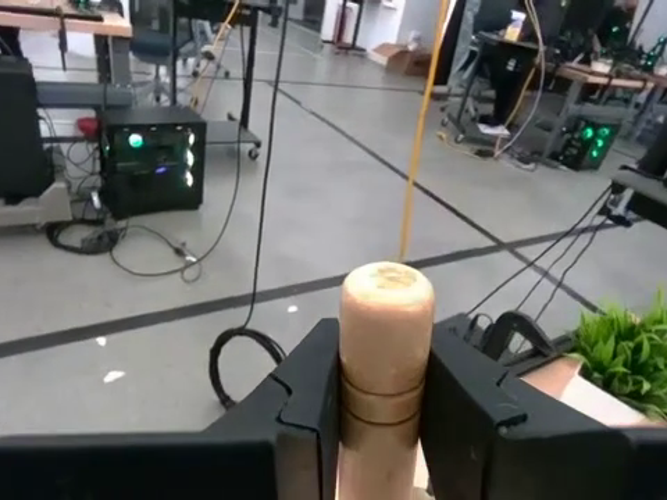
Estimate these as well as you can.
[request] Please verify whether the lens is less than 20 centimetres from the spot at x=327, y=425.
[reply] Yes.
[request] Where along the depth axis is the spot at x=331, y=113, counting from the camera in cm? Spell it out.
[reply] Four hundred forty-two centimetres.
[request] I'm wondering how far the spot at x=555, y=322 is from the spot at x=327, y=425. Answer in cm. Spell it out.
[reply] Two hundred thirty-seven centimetres.
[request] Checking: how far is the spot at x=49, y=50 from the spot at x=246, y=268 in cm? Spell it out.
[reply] One hundred seventy-six centimetres.
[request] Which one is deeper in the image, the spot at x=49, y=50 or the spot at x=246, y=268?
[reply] The spot at x=49, y=50.
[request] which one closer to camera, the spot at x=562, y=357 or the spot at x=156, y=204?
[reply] The spot at x=562, y=357.
